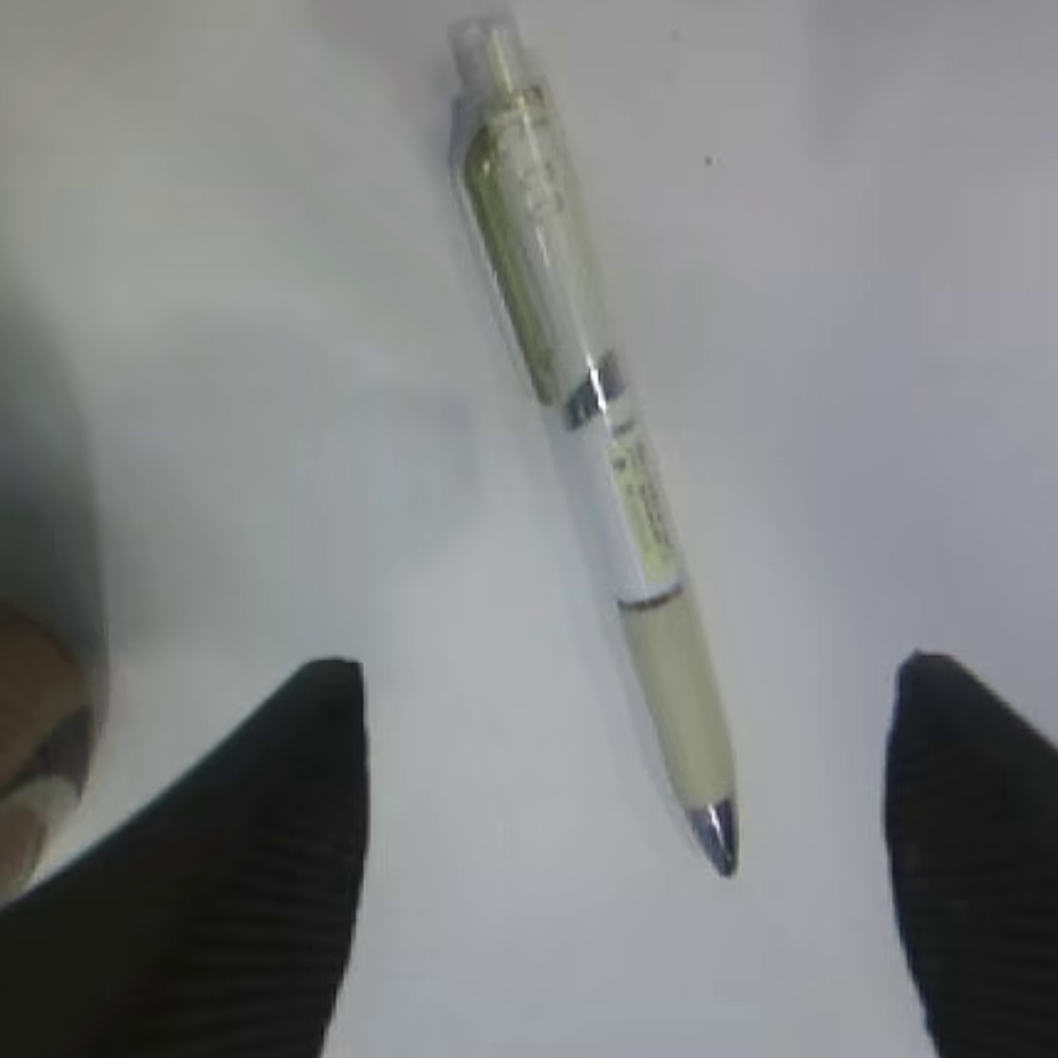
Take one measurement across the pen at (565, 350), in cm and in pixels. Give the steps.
True size ≈ 14.7 cm
Endpoints: (472, 20), (709, 860)
Apparent size = √((709 − 472)² + (860 − 20)²) = 873 px
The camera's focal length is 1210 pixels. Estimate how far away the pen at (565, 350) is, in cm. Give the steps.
Distance = focal length × true size / apparent size = 1210 × 14.7 / 873 = 20.4 cm
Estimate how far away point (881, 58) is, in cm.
19.2
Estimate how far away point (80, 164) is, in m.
0.19
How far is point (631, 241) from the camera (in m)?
0.20
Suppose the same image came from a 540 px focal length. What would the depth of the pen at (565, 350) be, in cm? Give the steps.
Distance = focal length × true size / apparent size = 540 × 14.7 / 873 = 9.1 cm
